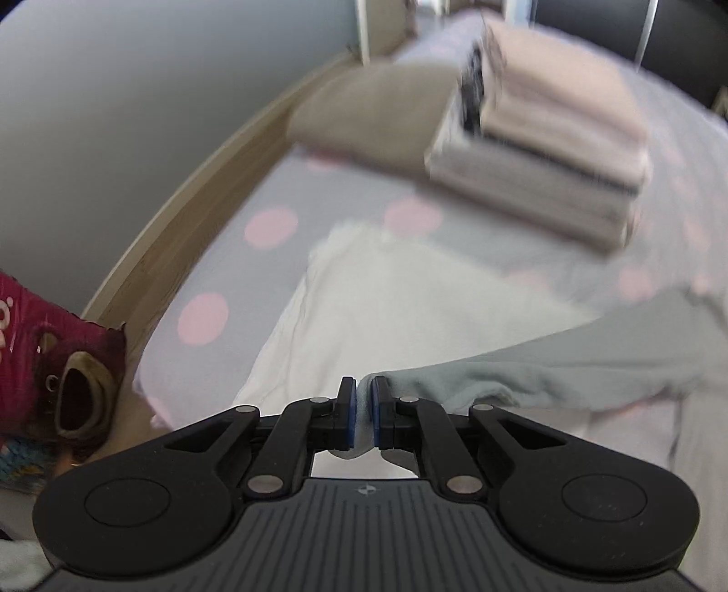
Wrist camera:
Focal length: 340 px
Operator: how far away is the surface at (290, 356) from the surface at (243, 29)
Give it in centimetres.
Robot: ~132.3 centimetres
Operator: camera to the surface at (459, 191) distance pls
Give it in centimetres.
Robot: Estimated at 42.6 centimetres.
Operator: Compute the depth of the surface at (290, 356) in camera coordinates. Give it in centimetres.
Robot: I'd estimate 32.5 centimetres.
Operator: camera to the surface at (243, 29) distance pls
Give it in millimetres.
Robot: It's about 922 millimetres away.
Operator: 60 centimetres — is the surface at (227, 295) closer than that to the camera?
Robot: Yes
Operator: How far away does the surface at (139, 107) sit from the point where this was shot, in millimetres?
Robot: I'd estimate 754 millimetres.
